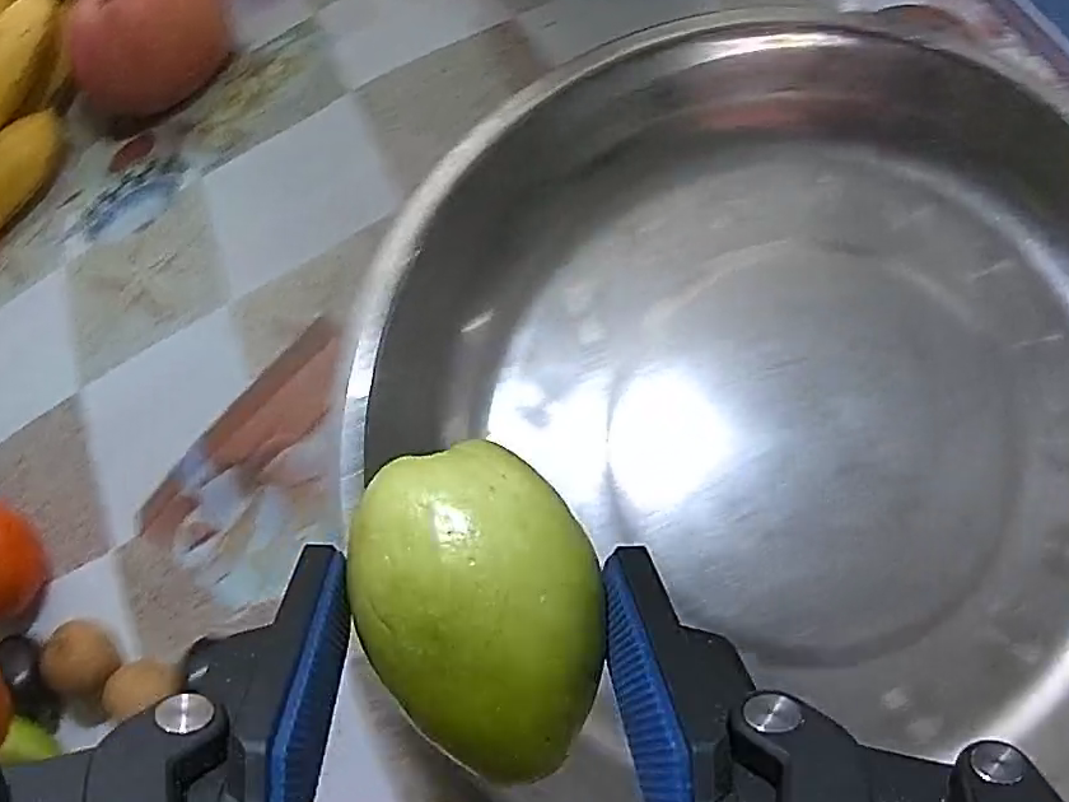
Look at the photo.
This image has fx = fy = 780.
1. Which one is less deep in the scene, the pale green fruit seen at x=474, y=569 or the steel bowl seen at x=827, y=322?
Should be the pale green fruit.
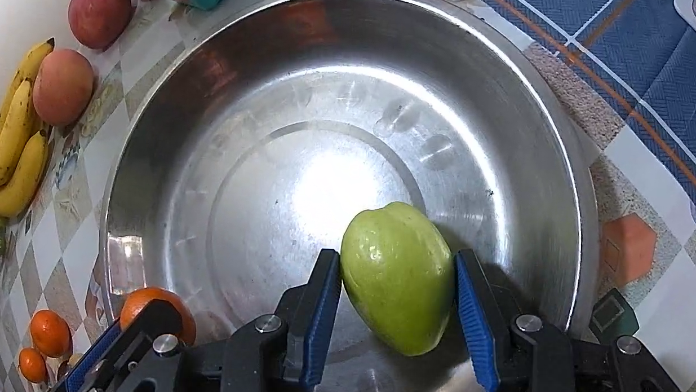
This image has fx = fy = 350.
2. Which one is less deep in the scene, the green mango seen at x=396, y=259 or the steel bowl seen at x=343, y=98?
Should be the green mango.
